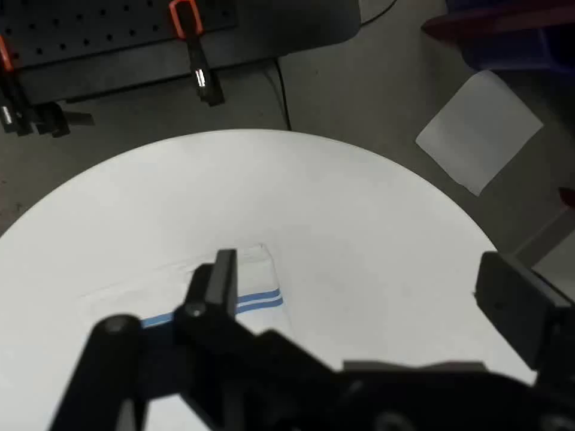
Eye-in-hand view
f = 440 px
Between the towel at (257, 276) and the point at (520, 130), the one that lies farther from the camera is the point at (520, 130).
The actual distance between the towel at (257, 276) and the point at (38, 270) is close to 30 centimeters.
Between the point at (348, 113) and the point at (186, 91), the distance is 49 centimeters.
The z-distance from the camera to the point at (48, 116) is 51 centimeters.
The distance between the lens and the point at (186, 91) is 127 centimeters.
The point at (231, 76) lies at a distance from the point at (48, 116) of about 82 centimeters.
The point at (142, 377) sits 10 centimeters from the camera.
